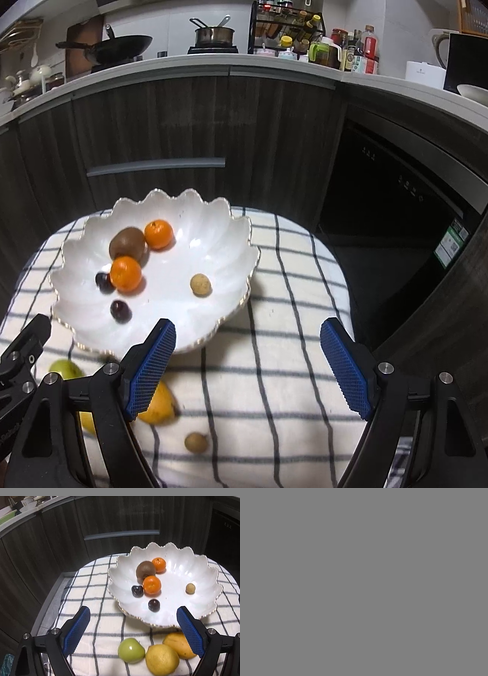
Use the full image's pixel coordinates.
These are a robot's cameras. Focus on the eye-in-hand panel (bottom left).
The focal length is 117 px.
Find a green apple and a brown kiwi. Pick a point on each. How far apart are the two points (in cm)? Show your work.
Green apple: at (131, 650), depth ≈ 16.4 cm
Brown kiwi: at (145, 569), depth ≈ 30.3 cm
Gap in the image plane ≈ 14.2 cm
Depth gap = 30.3 - 16.4 = 13.9 cm
Total distance = √(gap in the image plane² + depth gap²) = √(14.2² + 13.9²) = 19.9 cm
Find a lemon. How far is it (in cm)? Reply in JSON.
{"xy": [162, 660], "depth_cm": 14.0}
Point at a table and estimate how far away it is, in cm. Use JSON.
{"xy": [100, 628], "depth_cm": 23.8}
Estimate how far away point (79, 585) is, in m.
0.350
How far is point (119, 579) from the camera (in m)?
0.304
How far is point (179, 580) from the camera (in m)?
0.328
